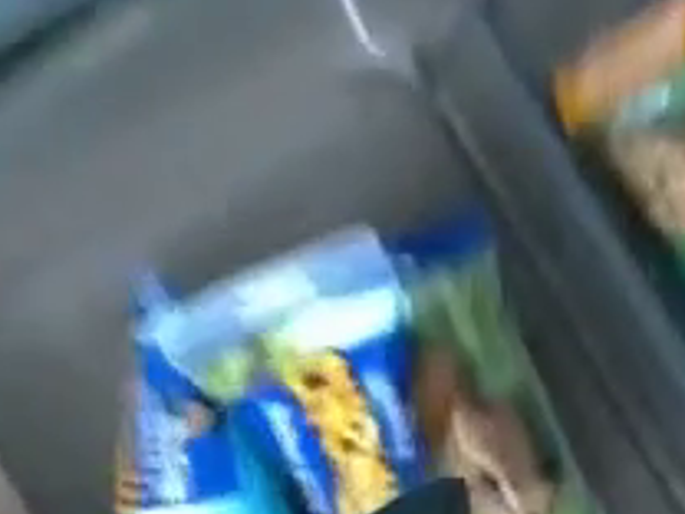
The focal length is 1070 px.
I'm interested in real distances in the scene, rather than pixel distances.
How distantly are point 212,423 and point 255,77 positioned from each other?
0.075 m

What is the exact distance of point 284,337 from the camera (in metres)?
0.214

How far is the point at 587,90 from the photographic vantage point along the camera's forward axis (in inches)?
8.44

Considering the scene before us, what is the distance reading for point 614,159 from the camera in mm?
210

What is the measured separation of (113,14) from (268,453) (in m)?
0.101

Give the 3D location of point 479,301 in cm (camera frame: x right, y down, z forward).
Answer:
(2.8, 0.9, 21.5)

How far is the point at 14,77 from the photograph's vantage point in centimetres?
25.5

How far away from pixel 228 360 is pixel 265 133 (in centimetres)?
5.4

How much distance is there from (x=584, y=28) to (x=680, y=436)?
91 mm

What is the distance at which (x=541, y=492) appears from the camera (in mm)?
204

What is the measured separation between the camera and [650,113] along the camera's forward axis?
204 mm

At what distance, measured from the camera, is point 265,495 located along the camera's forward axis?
0.217 meters

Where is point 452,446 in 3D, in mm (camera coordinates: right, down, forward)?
(21, 37, 208)

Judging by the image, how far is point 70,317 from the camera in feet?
0.819

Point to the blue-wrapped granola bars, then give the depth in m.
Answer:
[311,466], 0.212 m
